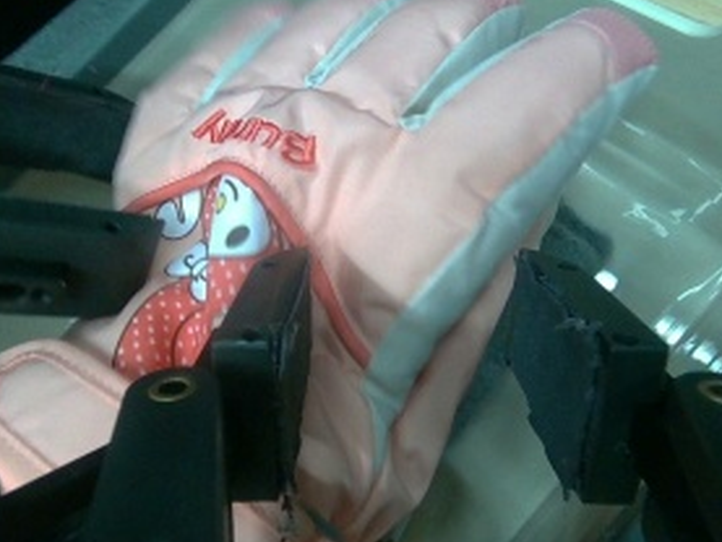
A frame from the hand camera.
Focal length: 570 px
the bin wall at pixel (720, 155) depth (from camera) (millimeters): 193
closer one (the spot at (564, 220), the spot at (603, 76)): spot at (603, 76)
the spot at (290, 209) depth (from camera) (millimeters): 98
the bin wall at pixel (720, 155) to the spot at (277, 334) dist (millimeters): 187
